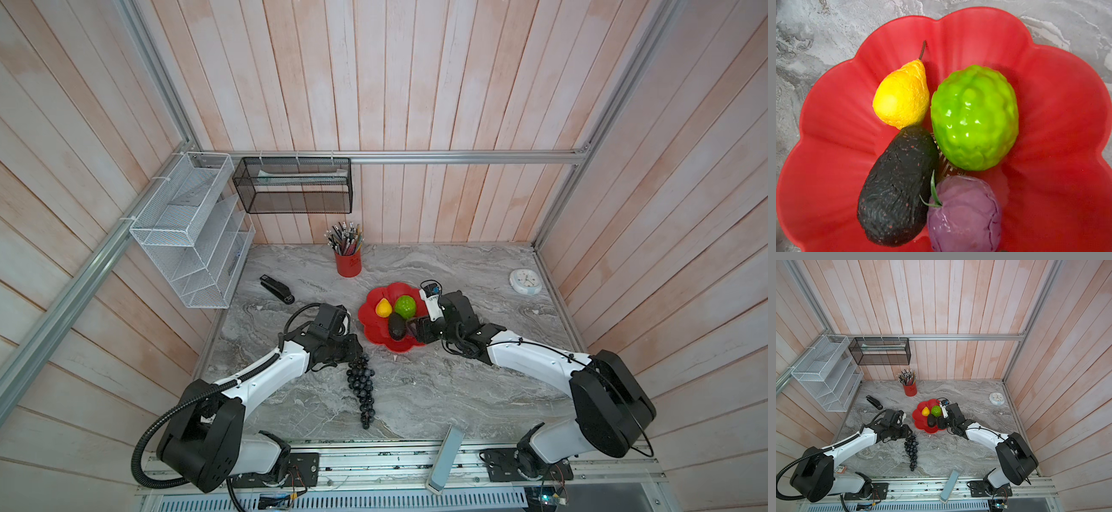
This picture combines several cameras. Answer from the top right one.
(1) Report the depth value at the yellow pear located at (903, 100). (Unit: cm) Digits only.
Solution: 19.4
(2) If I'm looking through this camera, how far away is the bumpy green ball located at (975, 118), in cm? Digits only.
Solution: 14.7
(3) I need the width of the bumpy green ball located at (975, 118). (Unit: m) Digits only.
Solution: 0.059
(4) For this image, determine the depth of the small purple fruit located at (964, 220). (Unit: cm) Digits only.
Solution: 14.1
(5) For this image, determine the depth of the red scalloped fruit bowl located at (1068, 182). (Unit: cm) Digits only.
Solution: 15.2
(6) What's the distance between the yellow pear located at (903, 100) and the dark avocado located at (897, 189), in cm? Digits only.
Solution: 7.2
